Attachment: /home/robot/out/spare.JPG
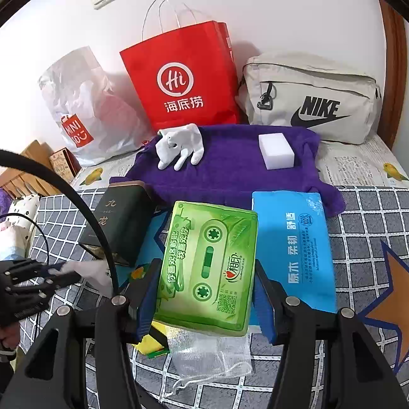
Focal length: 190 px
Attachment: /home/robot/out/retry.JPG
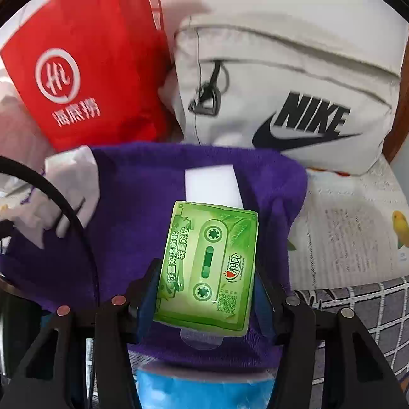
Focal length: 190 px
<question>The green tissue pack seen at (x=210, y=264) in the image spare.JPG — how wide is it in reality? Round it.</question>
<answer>2 in</answer>
